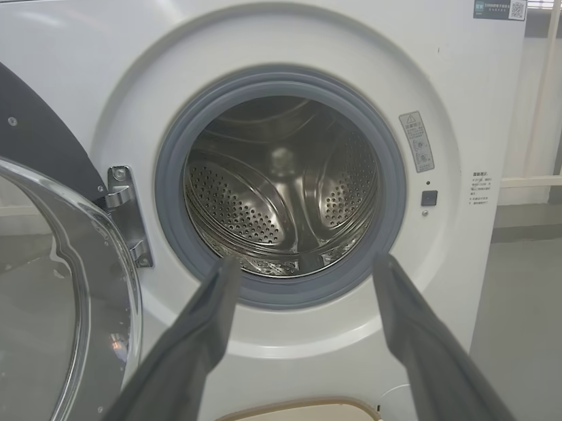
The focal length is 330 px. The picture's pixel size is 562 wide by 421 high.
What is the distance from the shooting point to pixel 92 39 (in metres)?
0.364

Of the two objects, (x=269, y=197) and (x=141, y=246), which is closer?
(x=141, y=246)

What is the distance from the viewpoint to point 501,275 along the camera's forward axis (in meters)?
1.087

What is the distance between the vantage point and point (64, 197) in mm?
285

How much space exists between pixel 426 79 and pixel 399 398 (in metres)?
0.518

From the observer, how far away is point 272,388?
0.547 metres

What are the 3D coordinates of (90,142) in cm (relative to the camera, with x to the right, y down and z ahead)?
(-21.7, -7.7, 40.0)

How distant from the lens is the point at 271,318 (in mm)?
520

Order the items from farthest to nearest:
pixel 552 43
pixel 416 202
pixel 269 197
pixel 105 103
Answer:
pixel 552 43
pixel 269 197
pixel 416 202
pixel 105 103

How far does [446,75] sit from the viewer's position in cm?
38.1

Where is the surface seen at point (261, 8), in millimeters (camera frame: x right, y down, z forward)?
(-21, -217, 357)

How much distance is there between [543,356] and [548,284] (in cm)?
36.6

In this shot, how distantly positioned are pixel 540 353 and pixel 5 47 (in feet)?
3.695

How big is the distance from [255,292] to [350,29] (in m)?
0.374

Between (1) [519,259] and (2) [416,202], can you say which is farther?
(1) [519,259]

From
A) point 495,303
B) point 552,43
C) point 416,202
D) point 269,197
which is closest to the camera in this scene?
point 416,202

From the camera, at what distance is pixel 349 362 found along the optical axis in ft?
1.752

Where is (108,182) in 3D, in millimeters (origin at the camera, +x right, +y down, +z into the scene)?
(-209, -34, 426)

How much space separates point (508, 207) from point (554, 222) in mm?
194

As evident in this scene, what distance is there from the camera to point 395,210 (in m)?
0.460

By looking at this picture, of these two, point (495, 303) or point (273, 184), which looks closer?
point (273, 184)

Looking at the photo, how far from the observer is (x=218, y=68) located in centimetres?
38.8

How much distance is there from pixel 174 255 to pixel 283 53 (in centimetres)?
29.6
